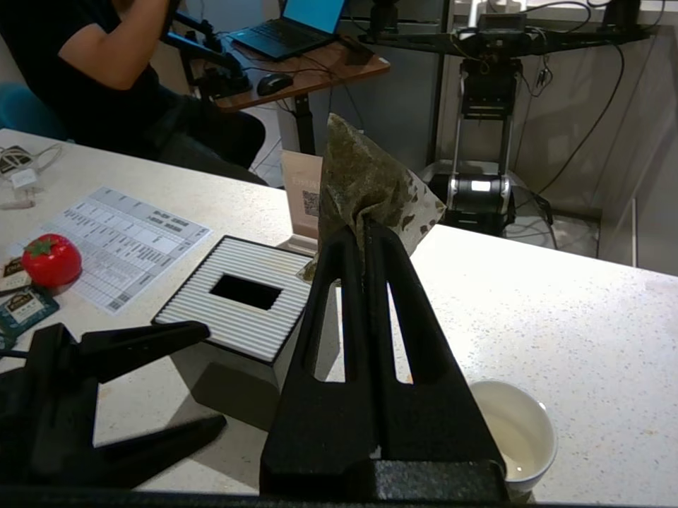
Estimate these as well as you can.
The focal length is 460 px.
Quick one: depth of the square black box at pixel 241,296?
I'd estimate 0.47 m.
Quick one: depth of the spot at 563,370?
I'd estimate 0.53 m.
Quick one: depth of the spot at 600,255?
I'd estimate 1.55 m.
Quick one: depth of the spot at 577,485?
I'd estimate 0.44 m.
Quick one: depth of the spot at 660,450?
I'd estimate 0.46 m.
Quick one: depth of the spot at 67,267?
I'd estimate 0.66 m.
